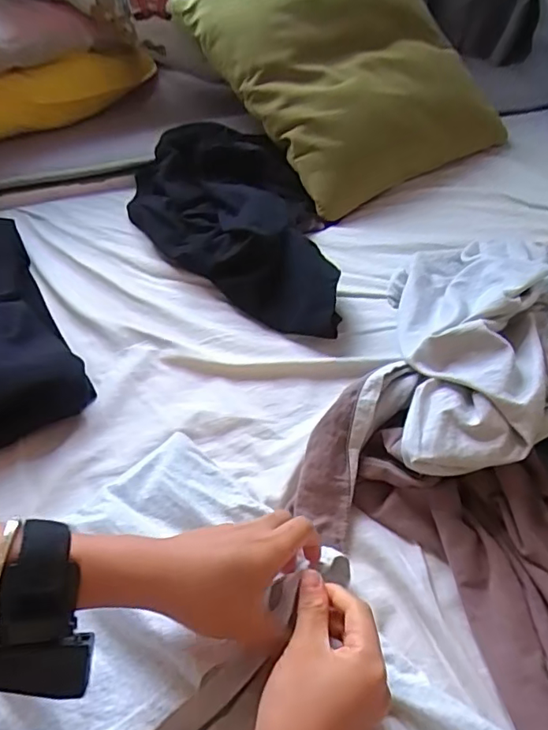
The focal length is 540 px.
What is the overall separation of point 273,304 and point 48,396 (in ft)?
0.819

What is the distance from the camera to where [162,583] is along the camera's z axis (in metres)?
0.294

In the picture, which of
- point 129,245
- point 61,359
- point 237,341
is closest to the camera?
point 61,359

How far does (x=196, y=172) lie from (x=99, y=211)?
0.496 ft

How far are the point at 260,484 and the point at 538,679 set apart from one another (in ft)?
0.805

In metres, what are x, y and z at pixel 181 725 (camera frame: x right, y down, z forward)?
(-0.057, 0.223, 0.330)

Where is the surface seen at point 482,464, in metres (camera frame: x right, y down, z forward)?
(0.154, 0.074, 0.392)

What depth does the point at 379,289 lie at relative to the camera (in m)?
0.655

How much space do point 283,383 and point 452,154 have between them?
1.805ft

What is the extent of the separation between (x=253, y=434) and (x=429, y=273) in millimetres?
275

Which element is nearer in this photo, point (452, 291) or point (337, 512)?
point (337, 512)

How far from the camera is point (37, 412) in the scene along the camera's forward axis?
0.508 metres

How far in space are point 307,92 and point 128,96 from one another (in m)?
0.376

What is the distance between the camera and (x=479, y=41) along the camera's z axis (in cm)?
115.4

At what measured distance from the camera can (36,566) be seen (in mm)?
268

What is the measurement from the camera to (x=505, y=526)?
15.55 inches

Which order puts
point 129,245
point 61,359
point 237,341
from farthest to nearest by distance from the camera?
point 129,245 > point 237,341 > point 61,359

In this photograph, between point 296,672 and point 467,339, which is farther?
point 467,339

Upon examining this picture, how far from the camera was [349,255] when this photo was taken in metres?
0.708

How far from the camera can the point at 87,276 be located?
700 mm

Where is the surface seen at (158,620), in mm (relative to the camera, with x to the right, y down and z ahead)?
(-75, 167, 352)

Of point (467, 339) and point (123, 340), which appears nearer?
point (467, 339)

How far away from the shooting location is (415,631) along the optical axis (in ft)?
1.237
